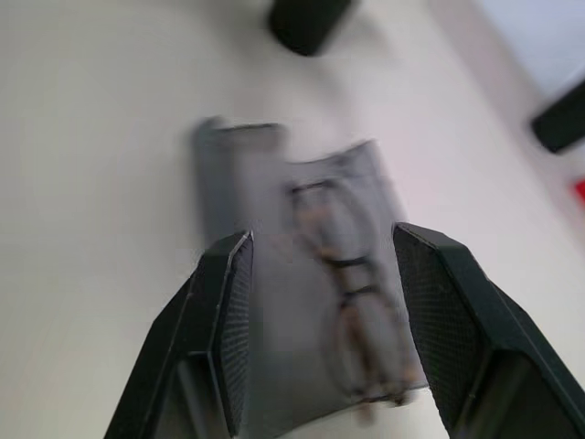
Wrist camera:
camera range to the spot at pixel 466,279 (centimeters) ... 6.6
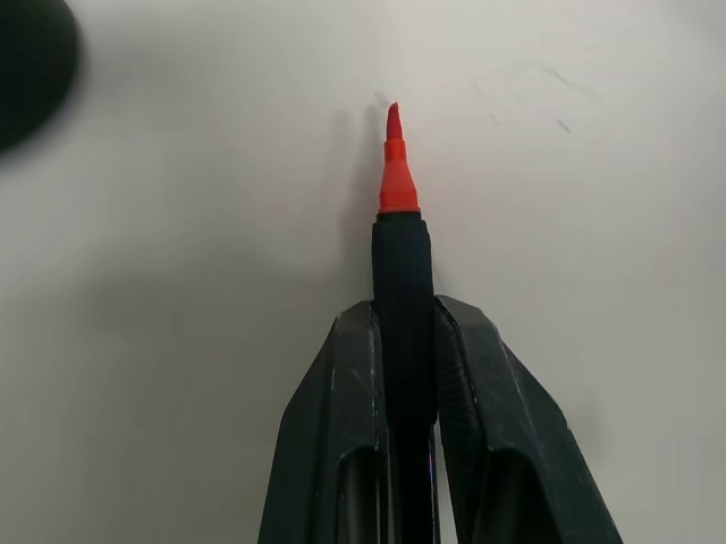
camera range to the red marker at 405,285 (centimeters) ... 9.4
